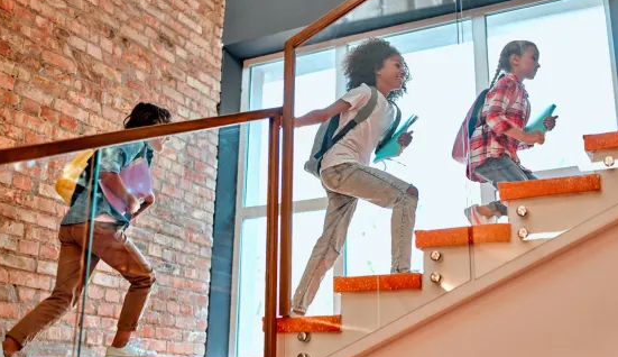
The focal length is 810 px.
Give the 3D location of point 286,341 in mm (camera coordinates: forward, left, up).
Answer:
(2672, 74, -541)

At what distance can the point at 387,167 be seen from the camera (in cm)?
273

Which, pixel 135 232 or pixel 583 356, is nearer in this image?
pixel 583 356

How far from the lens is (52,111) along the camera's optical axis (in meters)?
4.29

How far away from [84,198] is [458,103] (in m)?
1.26

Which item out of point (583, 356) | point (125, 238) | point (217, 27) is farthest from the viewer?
point (217, 27)

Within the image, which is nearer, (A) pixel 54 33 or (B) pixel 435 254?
(B) pixel 435 254

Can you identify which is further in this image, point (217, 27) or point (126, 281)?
point (217, 27)

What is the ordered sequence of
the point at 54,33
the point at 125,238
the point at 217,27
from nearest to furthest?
the point at 125,238
the point at 54,33
the point at 217,27

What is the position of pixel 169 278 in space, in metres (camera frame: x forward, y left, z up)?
(2.75, 0.47, -0.34)

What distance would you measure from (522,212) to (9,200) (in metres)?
1.58

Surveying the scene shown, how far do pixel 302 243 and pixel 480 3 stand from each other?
1.02 meters

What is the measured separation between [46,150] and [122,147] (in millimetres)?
242

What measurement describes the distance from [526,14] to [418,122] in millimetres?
522

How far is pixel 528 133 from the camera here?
8.31 feet

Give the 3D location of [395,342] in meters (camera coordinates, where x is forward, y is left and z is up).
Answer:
(2.51, -0.27, -0.51)

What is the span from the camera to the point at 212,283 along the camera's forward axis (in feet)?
9.04

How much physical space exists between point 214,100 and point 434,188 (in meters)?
3.33

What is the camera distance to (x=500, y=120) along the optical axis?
260 cm

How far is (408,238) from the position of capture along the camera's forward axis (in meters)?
2.61

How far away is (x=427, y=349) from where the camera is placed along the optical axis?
8.04ft

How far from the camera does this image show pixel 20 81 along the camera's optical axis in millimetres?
4134

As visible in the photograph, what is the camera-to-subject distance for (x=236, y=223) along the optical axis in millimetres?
2810
